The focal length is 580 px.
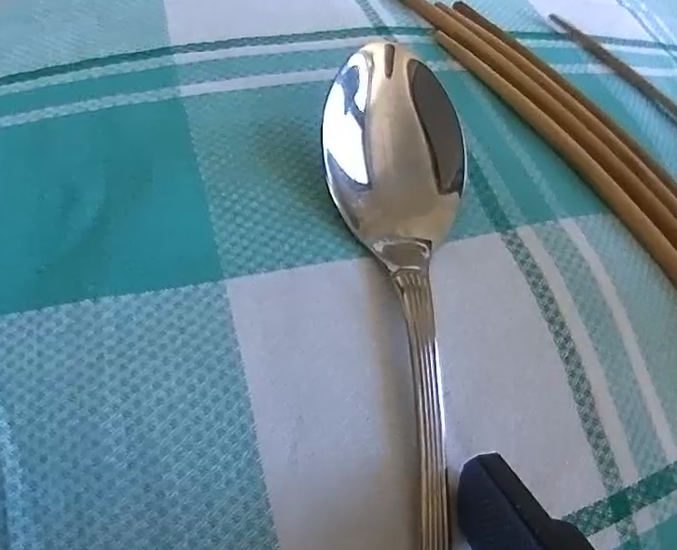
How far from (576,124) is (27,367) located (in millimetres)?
187

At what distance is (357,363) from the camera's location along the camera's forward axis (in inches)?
5.11

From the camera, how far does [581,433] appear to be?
12.8cm

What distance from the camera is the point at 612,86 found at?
0.220m

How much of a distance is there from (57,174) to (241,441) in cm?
9.2

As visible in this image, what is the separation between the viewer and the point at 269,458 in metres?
0.114

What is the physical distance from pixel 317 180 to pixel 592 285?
0.274ft

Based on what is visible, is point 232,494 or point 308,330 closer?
point 232,494

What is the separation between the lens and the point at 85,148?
154 millimetres

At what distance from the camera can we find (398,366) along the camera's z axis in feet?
0.429

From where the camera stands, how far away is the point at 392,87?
15.6 cm

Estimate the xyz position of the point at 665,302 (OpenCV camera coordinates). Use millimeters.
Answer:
(101, 7, 156)

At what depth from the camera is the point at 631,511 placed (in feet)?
0.387

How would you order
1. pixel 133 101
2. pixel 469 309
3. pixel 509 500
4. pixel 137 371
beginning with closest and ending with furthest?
pixel 509 500 < pixel 137 371 < pixel 469 309 < pixel 133 101

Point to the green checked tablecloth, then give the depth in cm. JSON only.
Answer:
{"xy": [50, 202], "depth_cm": 14.1}

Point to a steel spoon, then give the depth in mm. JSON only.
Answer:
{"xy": [393, 146], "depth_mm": 151}

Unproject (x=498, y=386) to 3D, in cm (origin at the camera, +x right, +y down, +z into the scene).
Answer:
(3.9, 2.5, 13.2)

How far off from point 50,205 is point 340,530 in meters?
0.111

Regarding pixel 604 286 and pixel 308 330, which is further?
pixel 604 286
